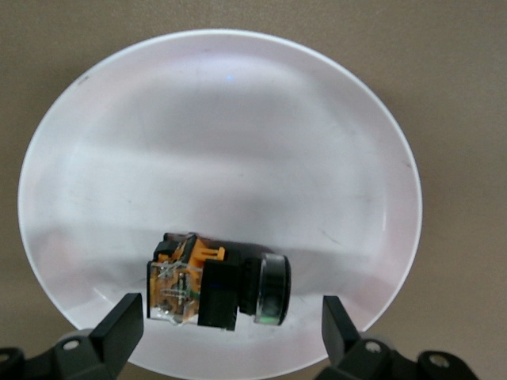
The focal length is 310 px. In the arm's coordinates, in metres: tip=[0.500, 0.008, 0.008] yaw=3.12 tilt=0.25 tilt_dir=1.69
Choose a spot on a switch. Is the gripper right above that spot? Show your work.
Switch: at (214, 285)
Where the gripper would land: (235, 302)
Gap right in the picture: about -0.009 m
Gap up in the picture: about 0.024 m
Picture right, in the arm's axes = (cos(yaw), sin(yaw)) = (cos(3.12), sin(3.12)) = (-1.000, 0.022)
Picture up, in the arm's axes = (-sin(yaw), cos(yaw)) = (-0.022, -1.000)
Move = gap right * picture right + gap up * picture up = -0.009 * (-1.000, 0.022) + 0.024 * (-0.022, -1.000) = (0.008, -0.024) m
Target = tip + move = (0.500, 0.008) + (0.008, -0.024) = (0.508, -0.016) m
Distance to move = sqrt(0.008^2 + (-0.024)^2) = 0.025 m
Lined up (within 0.02 m)? 0.025 >= 0.02, so no
